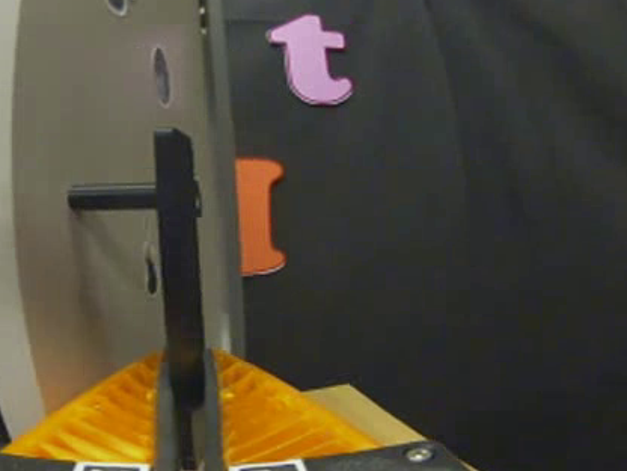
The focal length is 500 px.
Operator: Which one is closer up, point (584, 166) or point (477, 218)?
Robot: It looks like point (584, 166) is nearer.
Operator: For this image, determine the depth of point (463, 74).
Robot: Its depth is about 48.9 inches.
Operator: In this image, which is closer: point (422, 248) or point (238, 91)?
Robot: Going with point (238, 91).
